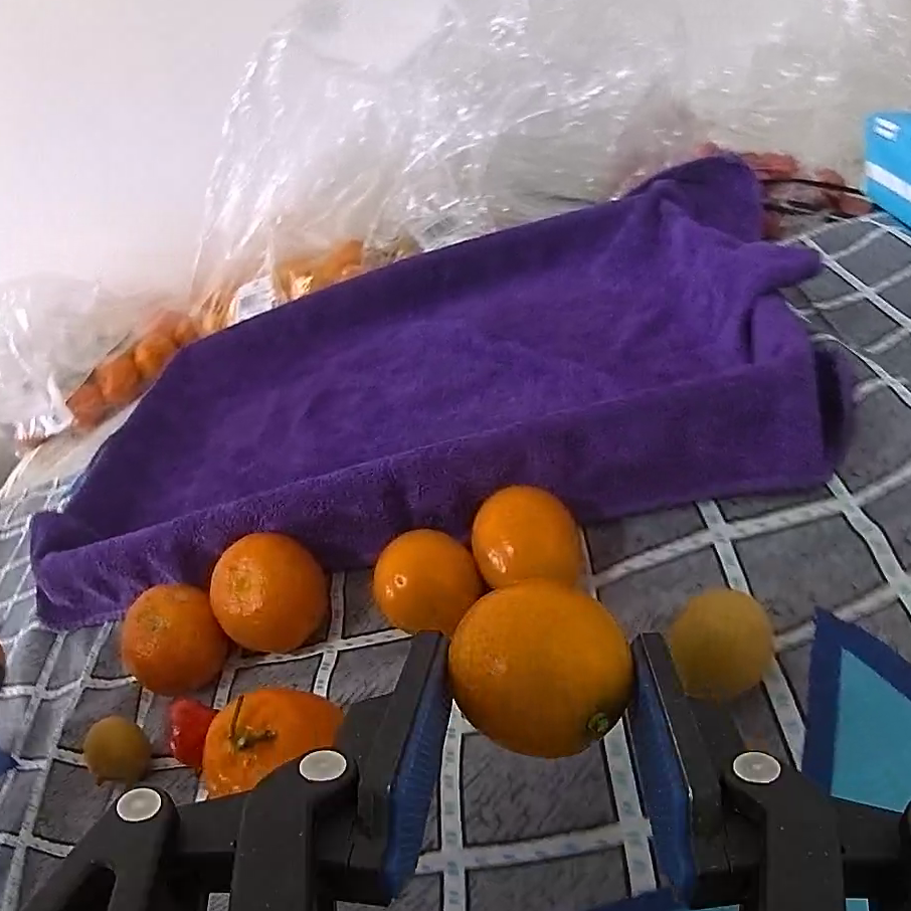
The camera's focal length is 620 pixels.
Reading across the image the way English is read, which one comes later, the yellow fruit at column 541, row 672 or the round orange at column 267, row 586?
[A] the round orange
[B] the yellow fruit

[B]

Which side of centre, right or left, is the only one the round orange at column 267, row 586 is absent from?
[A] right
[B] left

[A]

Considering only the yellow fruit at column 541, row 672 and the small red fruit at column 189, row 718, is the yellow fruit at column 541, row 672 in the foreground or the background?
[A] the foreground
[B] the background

[A]

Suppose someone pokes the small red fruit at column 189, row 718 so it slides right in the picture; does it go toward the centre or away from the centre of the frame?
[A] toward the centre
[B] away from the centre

[A]

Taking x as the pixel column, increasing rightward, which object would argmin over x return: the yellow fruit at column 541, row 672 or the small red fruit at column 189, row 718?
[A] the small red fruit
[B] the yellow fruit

[A]

